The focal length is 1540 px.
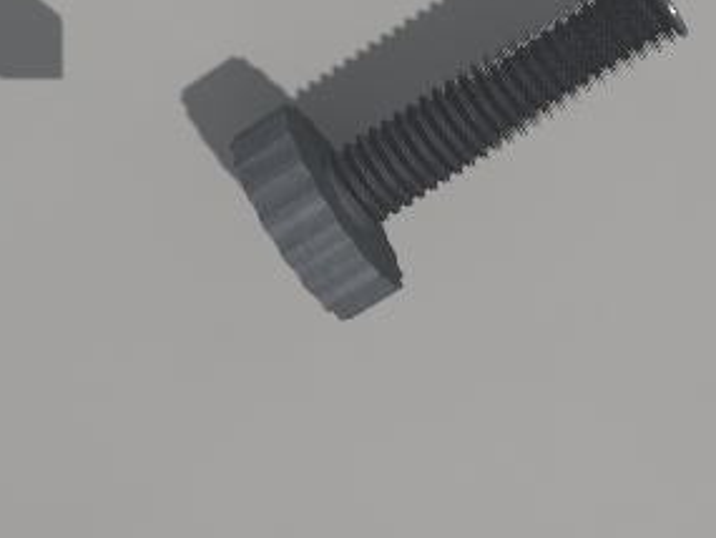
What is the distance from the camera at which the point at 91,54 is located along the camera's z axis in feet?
0.56

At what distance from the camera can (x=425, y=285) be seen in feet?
0.62

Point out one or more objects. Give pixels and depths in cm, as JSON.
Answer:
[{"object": "bolt", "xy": [428, 142], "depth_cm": 16.3}]

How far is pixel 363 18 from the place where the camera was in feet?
0.57

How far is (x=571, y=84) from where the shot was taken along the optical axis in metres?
0.16

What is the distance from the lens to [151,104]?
0.17 m

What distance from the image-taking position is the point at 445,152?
0.538 ft

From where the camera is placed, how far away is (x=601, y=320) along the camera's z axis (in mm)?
194
